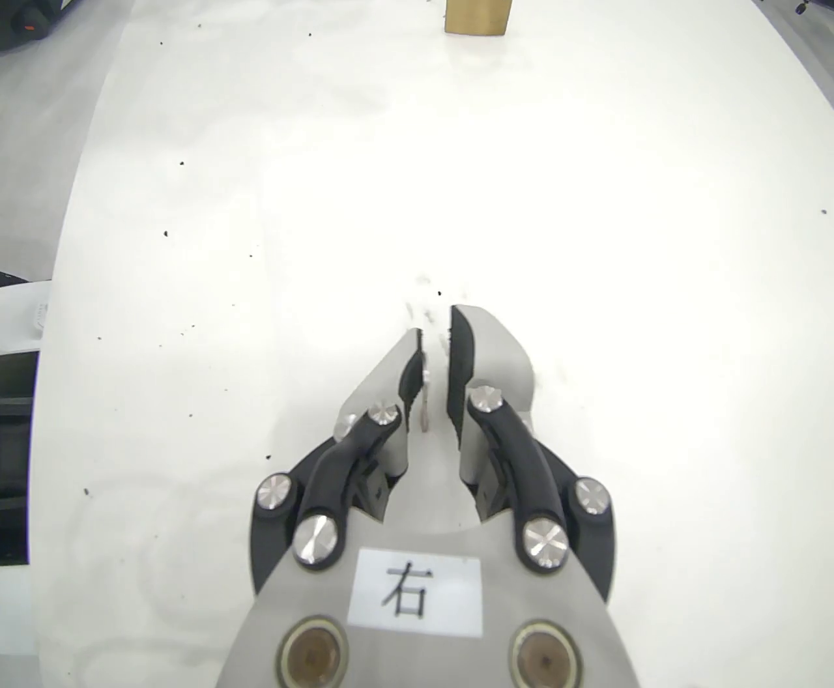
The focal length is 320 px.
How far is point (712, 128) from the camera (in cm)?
19.5
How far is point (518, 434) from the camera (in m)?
0.076
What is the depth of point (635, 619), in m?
0.117
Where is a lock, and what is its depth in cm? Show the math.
Position in the image: (476, 16)
Edge pixels: (445, 18), (508, 18)
Size in pixels = 508 - 445 = 63 px
True size ≈ 4.2 cm
Distance from the camera = focal length × true size / size in pixels = 320 × 4.2 / 63 = 21.3 cm
